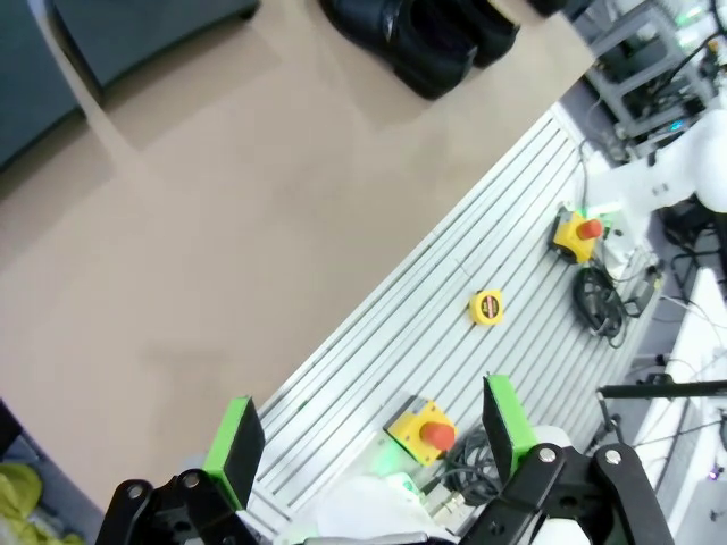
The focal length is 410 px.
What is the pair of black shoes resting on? The black shoes are on the tan surface.
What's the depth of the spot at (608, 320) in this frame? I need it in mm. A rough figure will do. 766 millimetres
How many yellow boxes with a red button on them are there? There are two yellow boxes with a red button.
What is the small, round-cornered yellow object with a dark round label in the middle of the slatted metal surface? It is a tape measure.
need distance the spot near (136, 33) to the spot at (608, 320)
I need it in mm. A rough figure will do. 937 millimetres
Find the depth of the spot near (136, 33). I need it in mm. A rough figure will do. 337 millimetres
